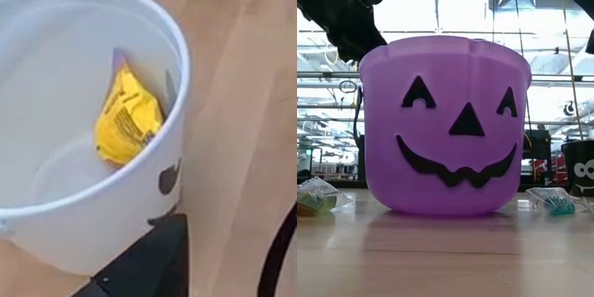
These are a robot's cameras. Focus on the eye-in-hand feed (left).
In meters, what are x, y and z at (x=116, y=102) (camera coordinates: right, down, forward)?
(-0.019, -0.028, 0.319)

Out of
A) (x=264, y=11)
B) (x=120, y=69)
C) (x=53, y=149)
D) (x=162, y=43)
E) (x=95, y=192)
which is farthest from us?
(x=264, y=11)

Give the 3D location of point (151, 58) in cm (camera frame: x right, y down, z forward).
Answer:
(0.2, -5.2, 29.9)

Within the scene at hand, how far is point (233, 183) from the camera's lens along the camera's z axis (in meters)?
0.339

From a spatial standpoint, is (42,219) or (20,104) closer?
(42,219)

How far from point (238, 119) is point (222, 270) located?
0.115 meters

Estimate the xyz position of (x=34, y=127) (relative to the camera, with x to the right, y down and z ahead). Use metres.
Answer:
(-0.073, -0.014, 0.345)

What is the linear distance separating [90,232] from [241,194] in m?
0.120

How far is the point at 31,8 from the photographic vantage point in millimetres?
307

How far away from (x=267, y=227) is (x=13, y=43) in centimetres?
18.9

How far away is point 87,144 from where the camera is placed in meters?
0.363

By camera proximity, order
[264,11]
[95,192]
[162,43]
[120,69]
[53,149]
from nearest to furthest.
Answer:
[95,192] → [162,43] → [120,69] → [53,149] → [264,11]

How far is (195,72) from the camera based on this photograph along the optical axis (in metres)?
0.400

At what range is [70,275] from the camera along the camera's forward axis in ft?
1.059

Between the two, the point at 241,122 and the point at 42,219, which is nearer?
the point at 42,219

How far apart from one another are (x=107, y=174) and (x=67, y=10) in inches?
4.32

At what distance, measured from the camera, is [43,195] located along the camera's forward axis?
351mm

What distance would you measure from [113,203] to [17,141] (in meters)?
0.123

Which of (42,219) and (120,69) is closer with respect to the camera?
(42,219)

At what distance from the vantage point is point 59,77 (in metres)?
0.336

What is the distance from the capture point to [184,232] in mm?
99

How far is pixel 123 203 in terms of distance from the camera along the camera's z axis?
244 mm

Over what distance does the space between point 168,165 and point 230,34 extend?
0.638ft
